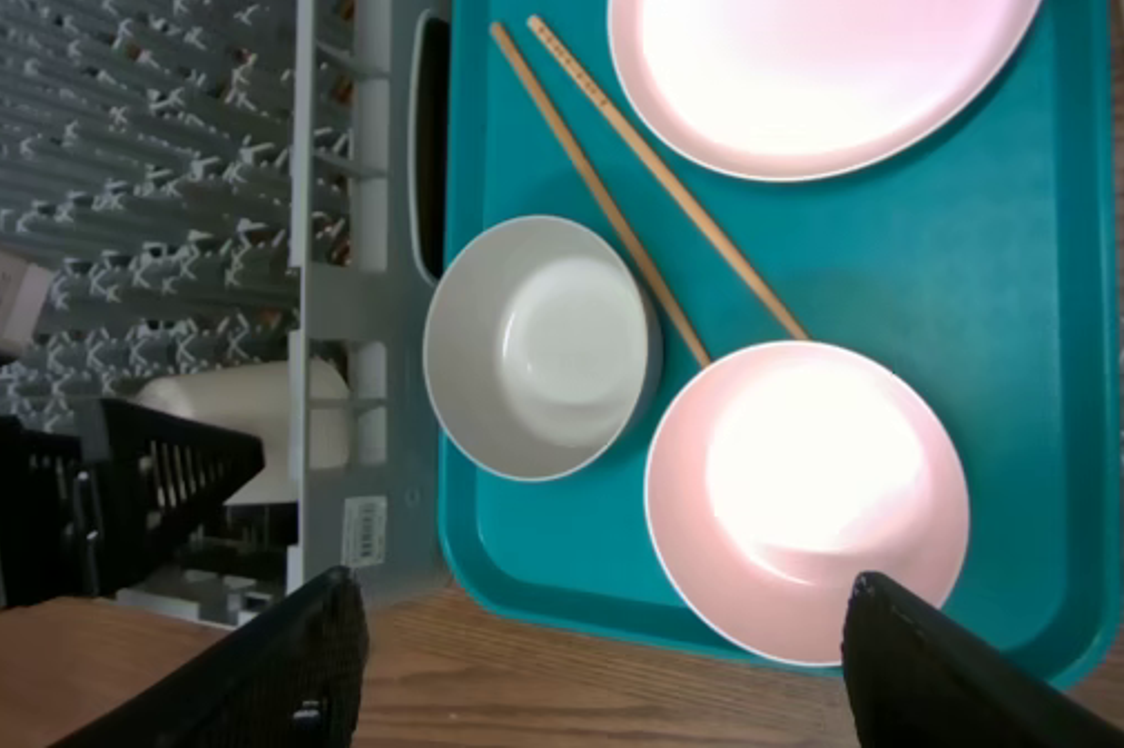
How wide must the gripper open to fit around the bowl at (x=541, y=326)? 116 mm
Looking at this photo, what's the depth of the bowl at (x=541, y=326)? 374 mm
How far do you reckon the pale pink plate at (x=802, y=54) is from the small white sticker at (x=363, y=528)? 297 mm
